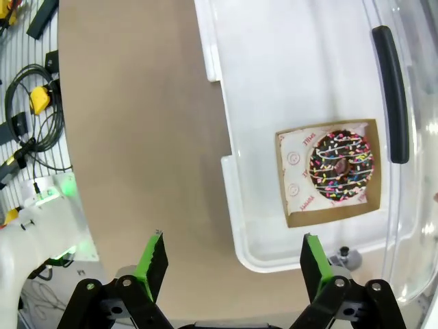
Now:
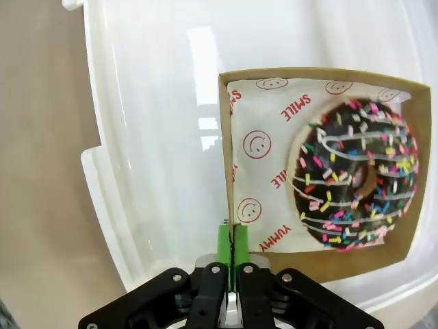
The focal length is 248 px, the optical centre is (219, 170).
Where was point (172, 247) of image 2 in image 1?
[256, 204]
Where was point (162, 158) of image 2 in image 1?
[256, 159]
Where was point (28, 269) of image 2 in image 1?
[145, 229]
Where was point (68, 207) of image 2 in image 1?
[194, 184]
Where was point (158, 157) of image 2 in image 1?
[254, 159]
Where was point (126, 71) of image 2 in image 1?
[240, 117]
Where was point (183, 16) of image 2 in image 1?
[267, 92]
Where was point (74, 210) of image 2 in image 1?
[198, 186]
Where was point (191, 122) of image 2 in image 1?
[270, 143]
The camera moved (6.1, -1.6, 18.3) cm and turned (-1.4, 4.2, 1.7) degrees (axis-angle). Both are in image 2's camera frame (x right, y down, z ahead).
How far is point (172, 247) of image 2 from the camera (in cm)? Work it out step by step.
Same point in image 1: (256, 204)
Lens distortion: small
Without the rotation = (256, 204) rotated by (1.4, -4.2, -1.7) degrees = (238, 197)
Shift in x = 238 − 172 = 66 px
Pixels from centre = 238 − 219 = 19 px
Depth = (focal length × move right − pixels from centre × move ahead) / shift = (248 × 6.1 − 19 × 18.3) / 66 = (1512.8 − 347.7) / 66 = 1165.1 / 66 = 17.7 cm
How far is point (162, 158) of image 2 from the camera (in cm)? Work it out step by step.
Same point in image 1: (256, 159)
Lens distortion: small
Without the rotation = (256, 159) rotated by (1.4, -4.2, -1.7) degrees = (237, 152)
Shift in x = 237 − 162 = 75 px
Pixels from centre = 237 − 219 = 18 px
Depth = (focal length × move right − pixels from centre × move ahead) / shift = (248 × 6.1 − 18 × 18.3) / 75 = (1512.8 − 329.4) / 75 = 1183.4 / 75 = 15.8 cm
